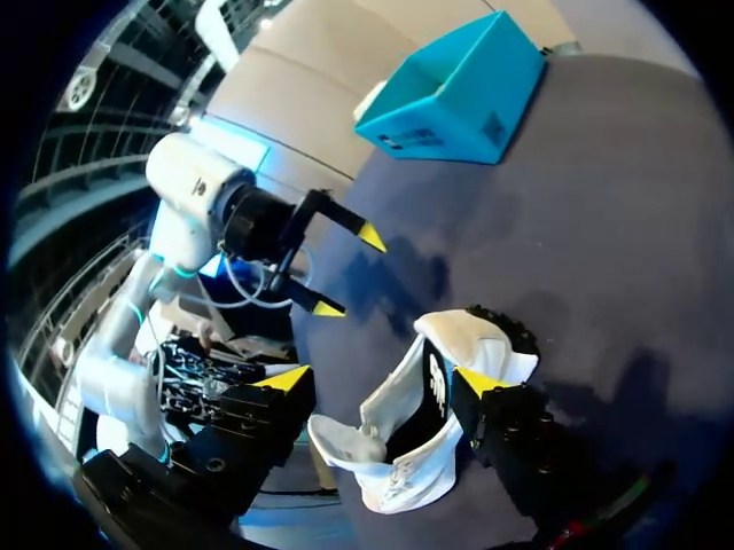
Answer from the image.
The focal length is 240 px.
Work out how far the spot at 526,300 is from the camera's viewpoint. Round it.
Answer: 0.22 metres
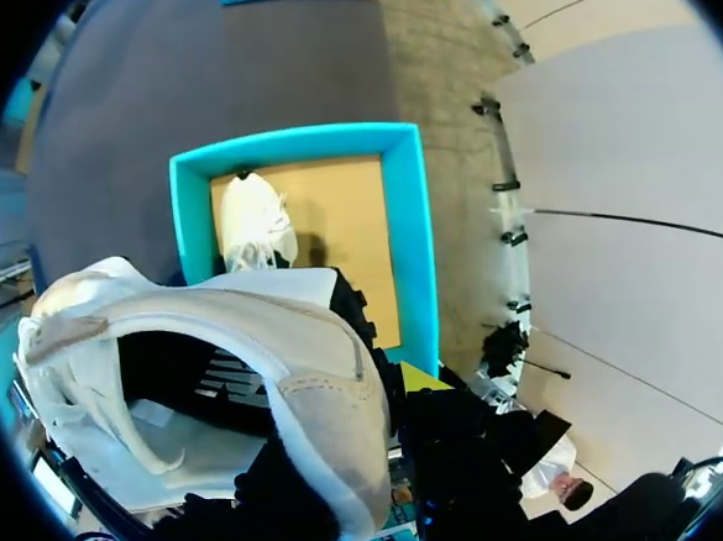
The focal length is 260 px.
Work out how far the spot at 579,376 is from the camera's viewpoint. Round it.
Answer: 1.09 metres
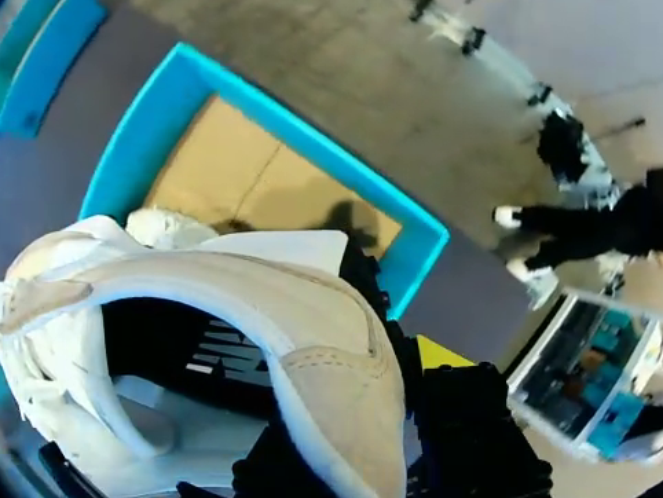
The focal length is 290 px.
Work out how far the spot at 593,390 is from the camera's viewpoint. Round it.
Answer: 0.81 metres
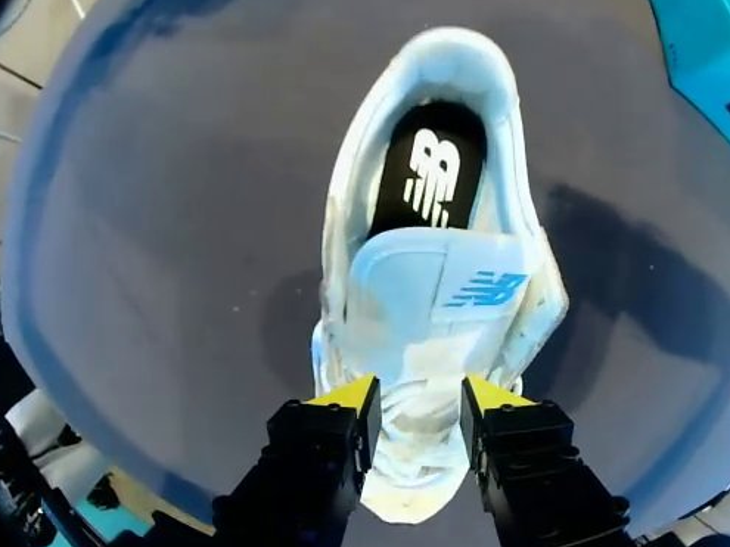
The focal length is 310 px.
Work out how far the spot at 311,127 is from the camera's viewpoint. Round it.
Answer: 0.21 metres
